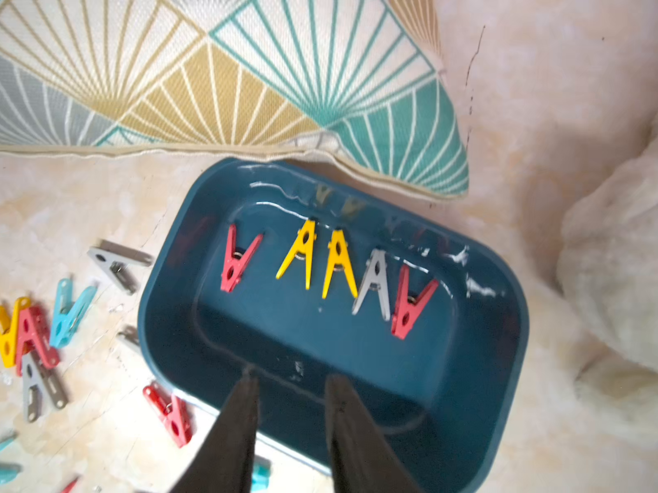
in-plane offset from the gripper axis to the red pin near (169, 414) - Left: 10.2 centimetres, then down: 13.7 centimetres.
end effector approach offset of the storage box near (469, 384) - 7.5 centimetres.
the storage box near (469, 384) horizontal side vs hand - Right.
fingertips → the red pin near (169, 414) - 19.1 centimetres.
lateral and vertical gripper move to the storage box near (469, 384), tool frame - Right: 13.0 centimetres, then down: 8.8 centimetres.
